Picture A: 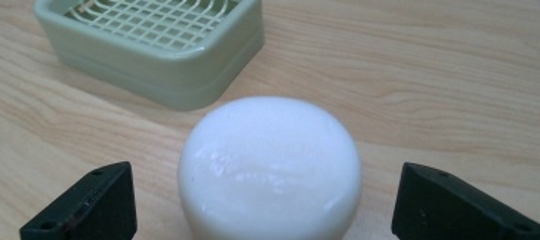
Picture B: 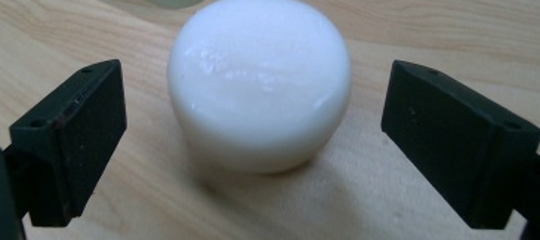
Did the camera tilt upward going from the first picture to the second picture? no
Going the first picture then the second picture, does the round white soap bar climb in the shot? yes
